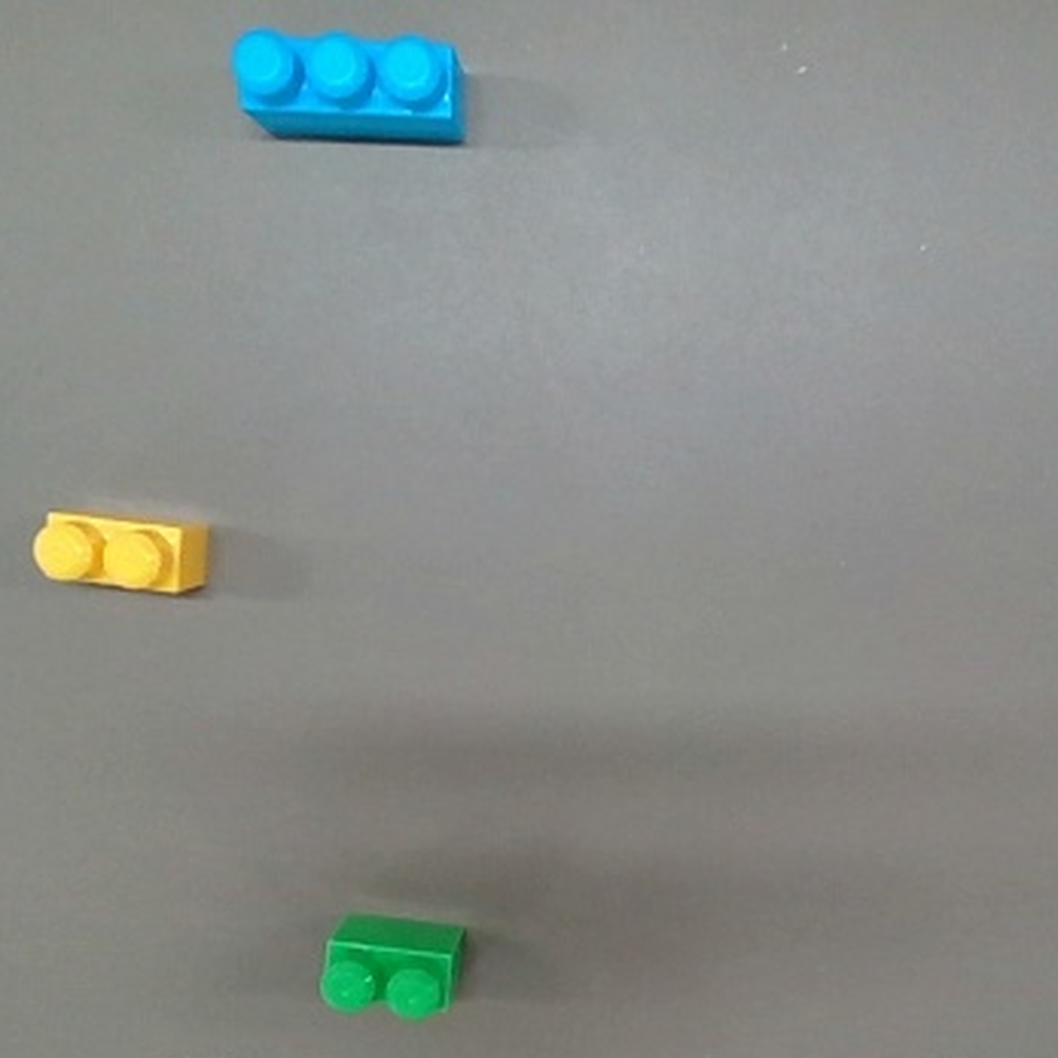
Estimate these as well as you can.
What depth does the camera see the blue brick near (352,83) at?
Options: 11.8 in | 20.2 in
20.2 in
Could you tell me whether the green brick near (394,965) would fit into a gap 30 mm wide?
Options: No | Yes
No
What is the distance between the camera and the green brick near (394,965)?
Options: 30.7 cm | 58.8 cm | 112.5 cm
58.8 cm
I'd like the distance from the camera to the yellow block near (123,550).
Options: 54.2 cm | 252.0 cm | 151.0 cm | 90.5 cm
54.2 cm
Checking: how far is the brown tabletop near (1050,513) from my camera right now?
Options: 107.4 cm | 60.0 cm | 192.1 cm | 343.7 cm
60.0 cm
